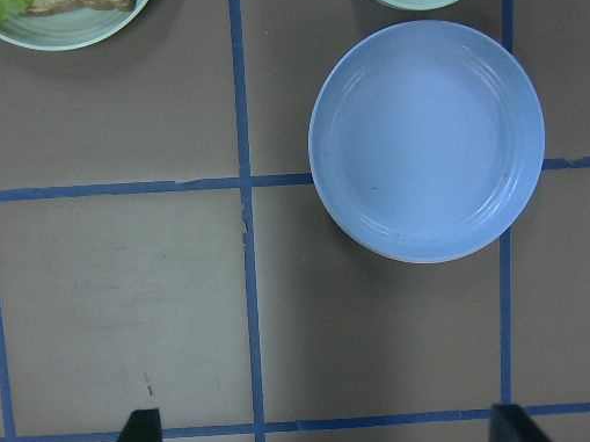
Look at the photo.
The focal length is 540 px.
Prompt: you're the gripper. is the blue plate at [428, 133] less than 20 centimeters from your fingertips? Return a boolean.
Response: False

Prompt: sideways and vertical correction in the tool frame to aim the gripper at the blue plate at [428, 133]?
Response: Right 11.9 centimeters / up 10.3 centimeters

